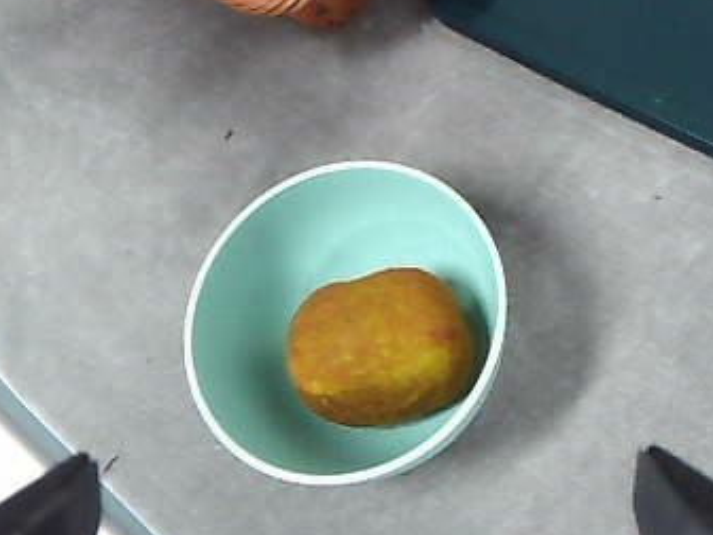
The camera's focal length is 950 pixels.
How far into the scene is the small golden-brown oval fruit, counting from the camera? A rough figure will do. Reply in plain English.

That's 13 inches.

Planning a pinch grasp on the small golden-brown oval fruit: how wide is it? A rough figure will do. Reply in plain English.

Maybe 3 inches.

